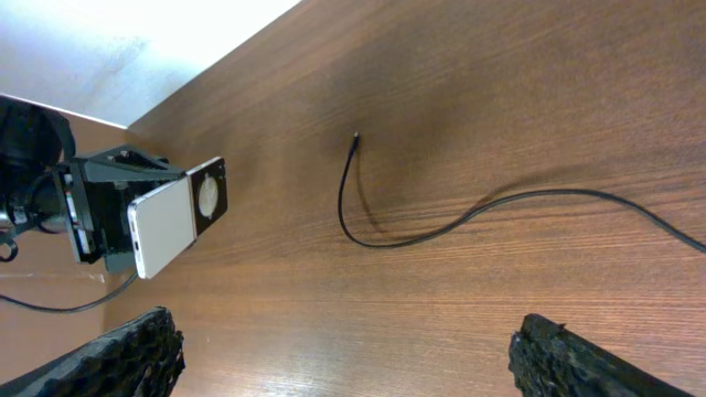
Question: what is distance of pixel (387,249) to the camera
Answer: 408mm

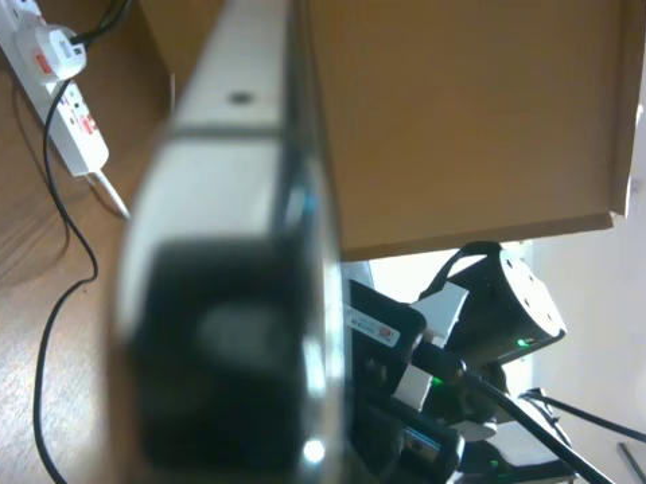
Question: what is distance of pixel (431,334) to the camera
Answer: 190mm

